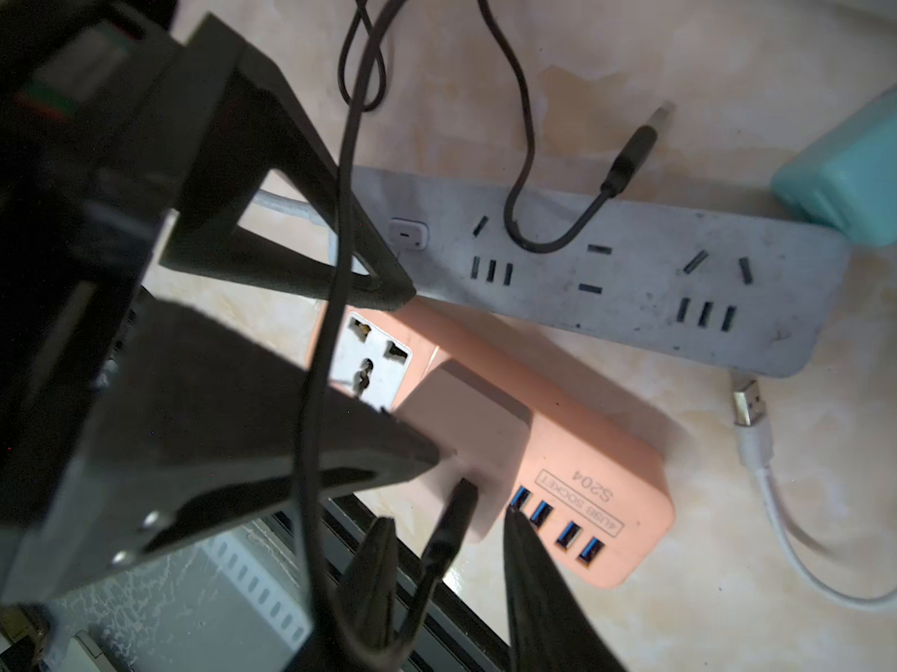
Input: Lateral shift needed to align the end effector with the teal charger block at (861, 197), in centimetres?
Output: 10.4 cm to the right to line up with the teal charger block at (861, 197).
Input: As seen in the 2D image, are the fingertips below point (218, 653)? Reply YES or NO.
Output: NO.
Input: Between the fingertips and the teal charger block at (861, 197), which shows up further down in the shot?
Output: In the shot, the fingertips appear further down.
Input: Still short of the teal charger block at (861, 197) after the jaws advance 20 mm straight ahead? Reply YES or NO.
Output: YES.
